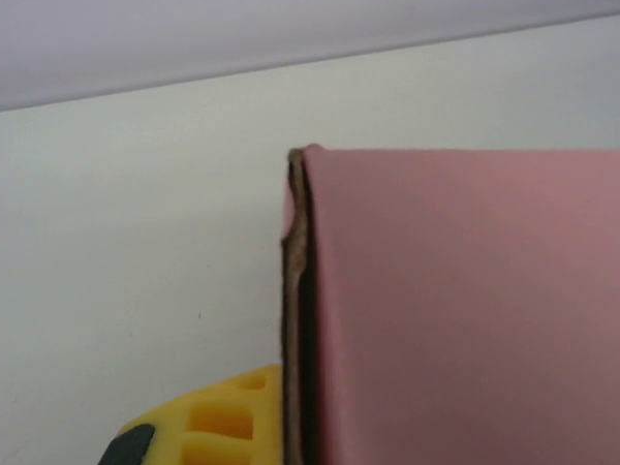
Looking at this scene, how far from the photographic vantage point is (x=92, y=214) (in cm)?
30.1

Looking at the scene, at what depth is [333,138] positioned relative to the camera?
350 mm

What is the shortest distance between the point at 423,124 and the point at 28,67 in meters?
0.379

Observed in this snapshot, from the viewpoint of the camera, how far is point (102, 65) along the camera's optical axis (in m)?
0.404

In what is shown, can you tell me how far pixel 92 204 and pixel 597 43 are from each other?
20.71 inches

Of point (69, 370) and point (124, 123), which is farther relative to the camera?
point (124, 123)

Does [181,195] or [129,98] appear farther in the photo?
[129,98]

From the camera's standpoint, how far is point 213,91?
394mm

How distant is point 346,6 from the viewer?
1.382 feet

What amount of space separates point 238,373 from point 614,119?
0.385 meters

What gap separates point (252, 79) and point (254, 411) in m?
0.386

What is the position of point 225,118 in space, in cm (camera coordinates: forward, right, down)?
(36.9, -7.7, -10.4)

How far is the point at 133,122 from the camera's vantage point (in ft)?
1.204

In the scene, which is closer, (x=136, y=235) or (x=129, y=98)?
(x=136, y=235)

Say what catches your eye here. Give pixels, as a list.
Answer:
- pink panel (471, 318)

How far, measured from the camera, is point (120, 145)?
34.8 centimetres

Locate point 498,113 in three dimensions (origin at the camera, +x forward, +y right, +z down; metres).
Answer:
(0.370, 0.171, -0.108)

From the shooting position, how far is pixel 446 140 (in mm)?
348
